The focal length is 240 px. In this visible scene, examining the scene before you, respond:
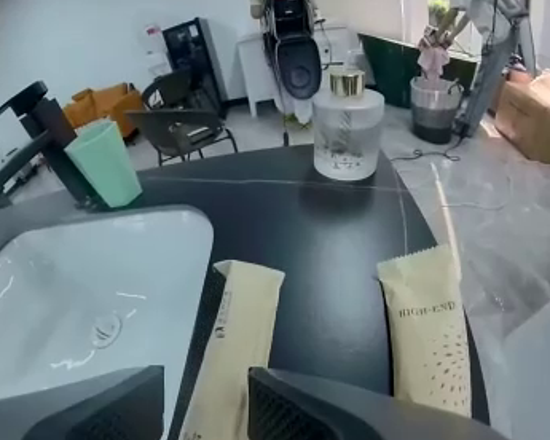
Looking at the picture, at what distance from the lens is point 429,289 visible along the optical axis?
0.140 m

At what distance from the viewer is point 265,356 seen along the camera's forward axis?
13.0 cm

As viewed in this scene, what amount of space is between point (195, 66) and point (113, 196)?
8.174ft

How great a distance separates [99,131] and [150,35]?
268.8 cm

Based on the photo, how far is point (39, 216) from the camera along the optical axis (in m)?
0.302

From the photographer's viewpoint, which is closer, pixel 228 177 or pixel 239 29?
pixel 228 177

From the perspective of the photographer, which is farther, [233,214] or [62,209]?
[62,209]

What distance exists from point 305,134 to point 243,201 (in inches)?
75.30

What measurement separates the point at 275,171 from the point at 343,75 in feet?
0.391

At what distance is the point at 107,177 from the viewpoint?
23.2 cm

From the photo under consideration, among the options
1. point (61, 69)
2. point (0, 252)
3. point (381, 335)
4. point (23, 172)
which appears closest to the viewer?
point (381, 335)

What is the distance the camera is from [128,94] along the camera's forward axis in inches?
94.47

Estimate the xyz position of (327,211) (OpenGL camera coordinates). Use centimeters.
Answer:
(4.7, 0.8, -22.2)

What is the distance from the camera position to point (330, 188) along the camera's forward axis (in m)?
0.242

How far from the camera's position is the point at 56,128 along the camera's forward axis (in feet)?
0.707

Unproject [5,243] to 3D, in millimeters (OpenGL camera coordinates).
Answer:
(-490, -28, -267)

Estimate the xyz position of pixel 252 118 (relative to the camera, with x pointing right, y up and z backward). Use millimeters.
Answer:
(-195, 1033, -2405)

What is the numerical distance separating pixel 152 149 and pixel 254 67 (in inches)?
51.52

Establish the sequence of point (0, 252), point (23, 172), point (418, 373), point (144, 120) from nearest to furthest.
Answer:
point (418, 373) → point (0, 252) → point (144, 120) → point (23, 172)

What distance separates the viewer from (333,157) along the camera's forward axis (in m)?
0.235

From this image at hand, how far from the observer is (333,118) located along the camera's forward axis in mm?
212

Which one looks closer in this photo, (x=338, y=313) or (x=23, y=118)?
(x=338, y=313)

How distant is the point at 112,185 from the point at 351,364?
0.955 ft
